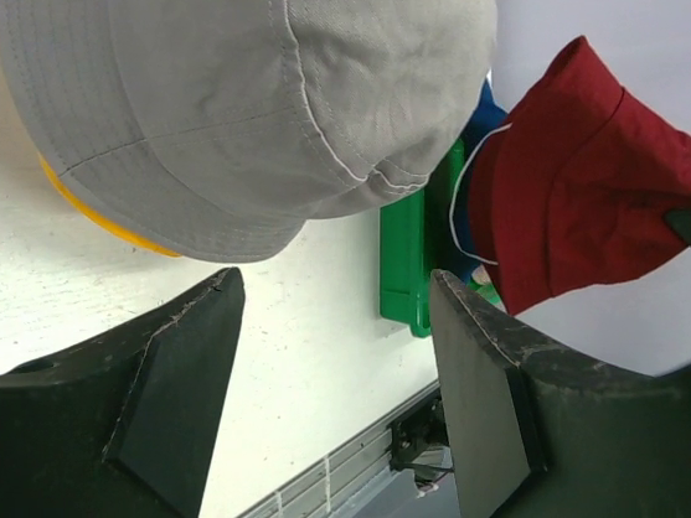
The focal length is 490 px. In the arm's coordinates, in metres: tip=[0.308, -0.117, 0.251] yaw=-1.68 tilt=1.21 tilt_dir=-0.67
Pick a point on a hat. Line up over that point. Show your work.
Hat: pixel (225, 84)
Going straight down, the gripper lands at: (23, 260)
Offset right in the picture: about -0.007 m (as if seen from straight overhead; perspective puts the point's pixel right of the landing spot)
Offset up in the picture: about 0.067 m
Picture right, in the arm's axes = (cos(yaw), sin(yaw)) = (cos(-1.68), sin(-1.68)) = (-0.109, -0.994)
Picture up, in the arm's axes = (-sin(yaw), cos(yaw)) = (0.994, -0.109)
Move = offset right * picture right + offset up * picture up = -0.007 * (-0.109, -0.994) + 0.067 * (0.994, -0.109) = (0.067, 0.000) m
Goal = tip + move = (0.308, -0.117) + (0.067, 0.000) = (0.375, -0.117) m
Distance to move = sqrt(0.067^2 + 0.000^2) = 0.067 m
Lined up already (within 0.02 m)? 0.067 >= 0.02, so no
